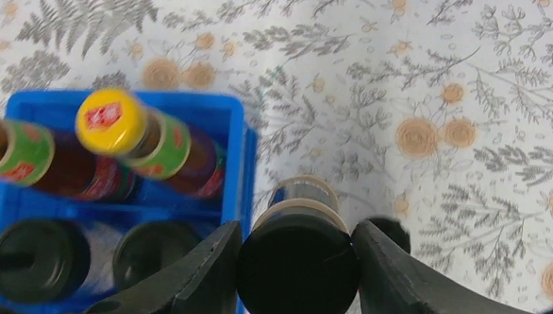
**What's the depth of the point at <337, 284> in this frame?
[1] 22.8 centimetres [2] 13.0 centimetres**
[2]

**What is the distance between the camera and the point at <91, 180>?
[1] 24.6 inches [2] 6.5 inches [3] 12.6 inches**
[3]

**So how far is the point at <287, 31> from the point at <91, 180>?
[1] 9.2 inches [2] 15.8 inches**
[1]

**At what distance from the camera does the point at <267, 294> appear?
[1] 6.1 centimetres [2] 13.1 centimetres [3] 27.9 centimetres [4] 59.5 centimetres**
[2]

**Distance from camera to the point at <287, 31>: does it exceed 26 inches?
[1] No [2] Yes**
[1]

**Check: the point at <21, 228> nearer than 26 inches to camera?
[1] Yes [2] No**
[1]

